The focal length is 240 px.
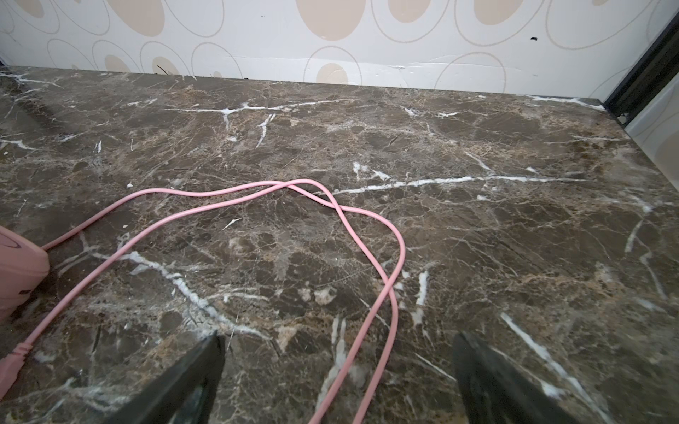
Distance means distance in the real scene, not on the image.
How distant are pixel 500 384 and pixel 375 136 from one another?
0.840 feet

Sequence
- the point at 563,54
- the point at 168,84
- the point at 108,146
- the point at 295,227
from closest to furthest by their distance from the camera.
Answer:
1. the point at 295,227
2. the point at 108,146
3. the point at 563,54
4. the point at 168,84

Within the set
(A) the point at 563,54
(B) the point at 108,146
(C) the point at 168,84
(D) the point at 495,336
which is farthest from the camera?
(C) the point at 168,84

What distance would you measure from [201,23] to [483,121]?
1.524ft

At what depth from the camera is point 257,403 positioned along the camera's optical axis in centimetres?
14.0

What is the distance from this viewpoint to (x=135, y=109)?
0.355m

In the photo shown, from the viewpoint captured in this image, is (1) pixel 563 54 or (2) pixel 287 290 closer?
(2) pixel 287 290

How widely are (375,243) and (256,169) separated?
0.153 m

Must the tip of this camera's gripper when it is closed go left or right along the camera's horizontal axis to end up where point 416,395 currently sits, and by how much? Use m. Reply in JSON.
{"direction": "right", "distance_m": 0.046}

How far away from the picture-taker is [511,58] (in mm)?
343

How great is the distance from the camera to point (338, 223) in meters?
0.215

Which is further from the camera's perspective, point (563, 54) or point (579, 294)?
point (563, 54)

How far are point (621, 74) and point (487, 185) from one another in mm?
302

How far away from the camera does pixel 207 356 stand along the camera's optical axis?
0.087 m

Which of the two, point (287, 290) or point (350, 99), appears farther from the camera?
point (350, 99)

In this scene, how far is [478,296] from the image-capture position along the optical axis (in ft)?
0.561

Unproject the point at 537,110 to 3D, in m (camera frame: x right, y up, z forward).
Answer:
(0.256, 0.120, 0.307)

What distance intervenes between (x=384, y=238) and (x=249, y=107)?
0.891ft

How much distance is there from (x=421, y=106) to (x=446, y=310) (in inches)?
10.09

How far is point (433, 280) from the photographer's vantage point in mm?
180

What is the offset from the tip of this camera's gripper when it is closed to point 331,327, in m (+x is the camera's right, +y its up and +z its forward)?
(-0.004, -0.025, 0.069)

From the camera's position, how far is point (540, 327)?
15.7cm

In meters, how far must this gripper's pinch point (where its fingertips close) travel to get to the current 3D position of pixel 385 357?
0.071

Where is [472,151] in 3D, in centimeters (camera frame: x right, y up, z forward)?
(14.8, 6.1, 26.5)

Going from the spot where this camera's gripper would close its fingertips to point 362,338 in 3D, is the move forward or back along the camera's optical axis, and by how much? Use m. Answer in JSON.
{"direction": "forward", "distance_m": 0.054}

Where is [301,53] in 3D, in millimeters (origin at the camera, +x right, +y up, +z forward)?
(-64, 246, 399)

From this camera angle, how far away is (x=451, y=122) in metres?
0.299
